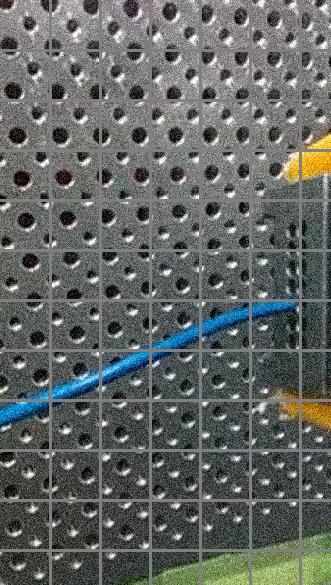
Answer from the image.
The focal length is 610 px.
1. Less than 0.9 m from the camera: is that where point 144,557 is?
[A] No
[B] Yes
B
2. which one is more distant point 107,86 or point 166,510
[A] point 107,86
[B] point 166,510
B
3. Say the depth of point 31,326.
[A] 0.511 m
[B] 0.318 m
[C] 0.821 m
B
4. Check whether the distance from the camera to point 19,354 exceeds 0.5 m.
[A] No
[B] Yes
A
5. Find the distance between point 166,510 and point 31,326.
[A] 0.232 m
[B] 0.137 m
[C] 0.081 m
B
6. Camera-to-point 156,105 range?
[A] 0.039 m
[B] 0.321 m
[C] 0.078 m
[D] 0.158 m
B
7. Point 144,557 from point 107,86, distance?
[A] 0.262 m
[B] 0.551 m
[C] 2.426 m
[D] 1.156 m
A
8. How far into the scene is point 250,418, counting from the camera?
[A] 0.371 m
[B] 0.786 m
A
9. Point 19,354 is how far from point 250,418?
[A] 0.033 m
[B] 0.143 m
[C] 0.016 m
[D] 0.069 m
B
